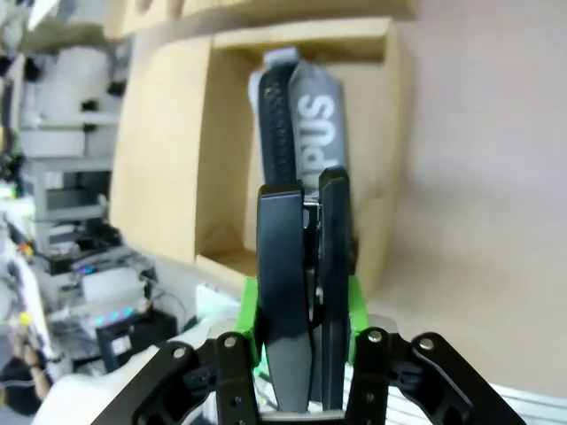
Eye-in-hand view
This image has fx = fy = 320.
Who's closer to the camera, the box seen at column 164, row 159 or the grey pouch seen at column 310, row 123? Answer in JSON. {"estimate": "grey pouch"}
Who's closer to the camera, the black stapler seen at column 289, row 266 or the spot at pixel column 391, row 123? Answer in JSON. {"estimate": "black stapler seen at column 289, row 266"}
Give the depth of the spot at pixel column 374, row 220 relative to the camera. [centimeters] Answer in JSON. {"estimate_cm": 23.9}
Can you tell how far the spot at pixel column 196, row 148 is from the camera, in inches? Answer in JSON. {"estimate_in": 12.6}
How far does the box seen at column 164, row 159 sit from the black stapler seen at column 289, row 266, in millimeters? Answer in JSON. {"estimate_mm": 284}
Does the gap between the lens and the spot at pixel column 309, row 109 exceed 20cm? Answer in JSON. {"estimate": true}
